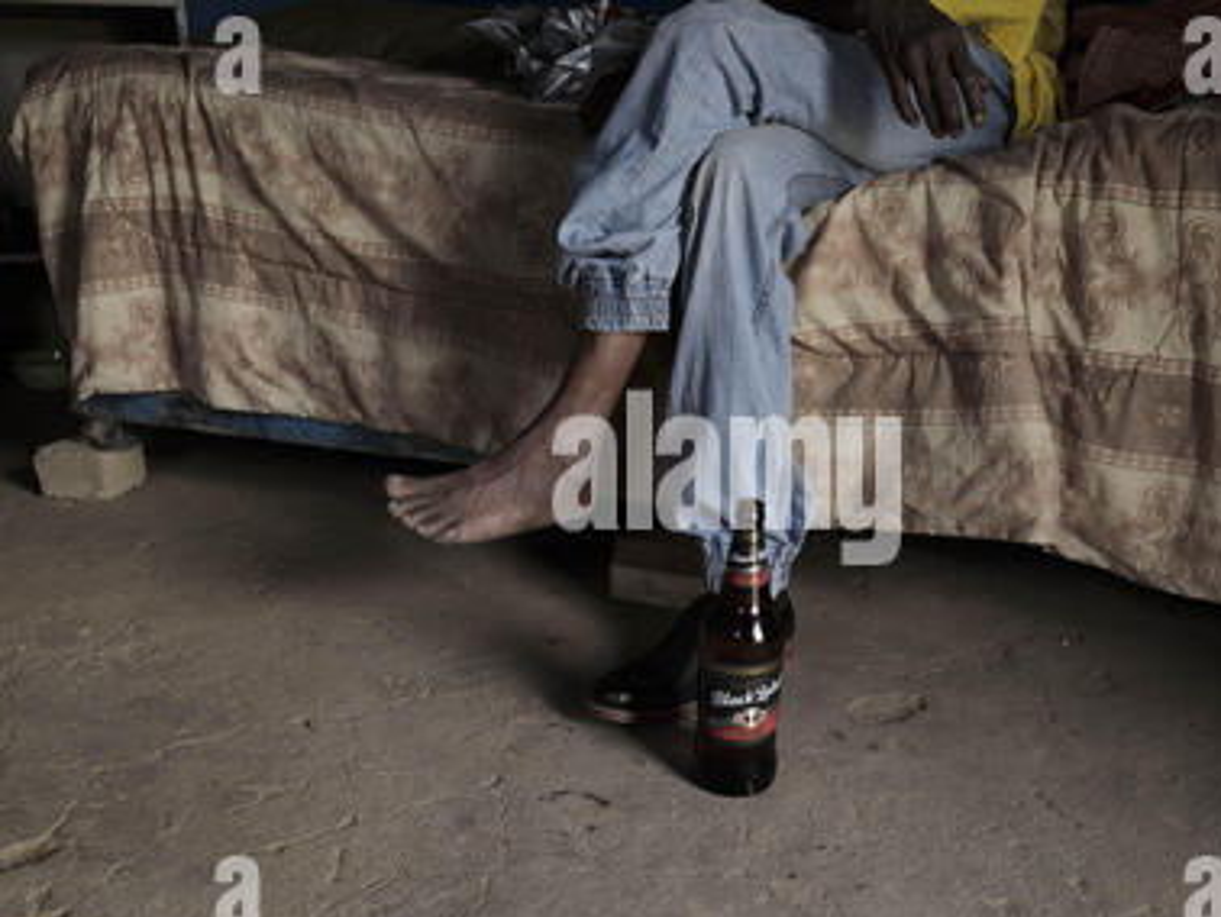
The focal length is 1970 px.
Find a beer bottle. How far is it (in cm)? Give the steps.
Position in the image: (741, 676)
Edges: (734, 795), (757, 508)
Size in pixels = √((757 − 734)² + (795 − 508)²) = 288 px
Physical size ≈ 28.4 cm
Distance = focal length × physical size / size in pixels = 1970 × 28.4 / 288 = 194.3 cm
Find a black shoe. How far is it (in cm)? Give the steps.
Position in the image: (667, 673)
Edges: (595, 715), (786, 595)
Size in pixels = √((786 − 595)² + (715 − 595)²) = 226 px
Physical size ≈ 24.2 cm
Distance = focal length × physical size / size in pixels = 1970 × 24.2 / 226 = 210.9 cm
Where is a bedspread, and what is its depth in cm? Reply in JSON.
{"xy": [915, 292], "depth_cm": 222.0}
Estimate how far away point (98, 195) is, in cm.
261.8
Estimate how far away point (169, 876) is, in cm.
184.4
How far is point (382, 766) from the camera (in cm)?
202.2
